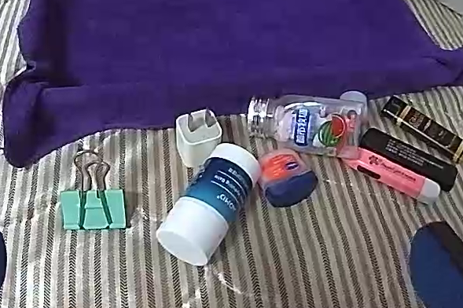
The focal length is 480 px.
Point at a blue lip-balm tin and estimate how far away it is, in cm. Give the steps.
Position in the image: (288, 175)
Edges: (276, 151), (296, 203)
Apparent size = √((296 − 276)² + (203 − 151)²) = 56 px
Physical size ≈ 3.8 cm
Distance from the camera = focal length × physical size ÷ apparent size = 480 × 3.8 ÷ 56 = 32.6 cm
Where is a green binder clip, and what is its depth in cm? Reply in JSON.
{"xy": [95, 207], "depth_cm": 29.8}
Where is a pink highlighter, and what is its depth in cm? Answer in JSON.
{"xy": [394, 175], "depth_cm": 32.7}
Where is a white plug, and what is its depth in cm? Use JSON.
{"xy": [197, 136], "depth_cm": 32.4}
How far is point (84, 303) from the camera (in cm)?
26.3
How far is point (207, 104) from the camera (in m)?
0.351
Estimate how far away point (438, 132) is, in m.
0.358
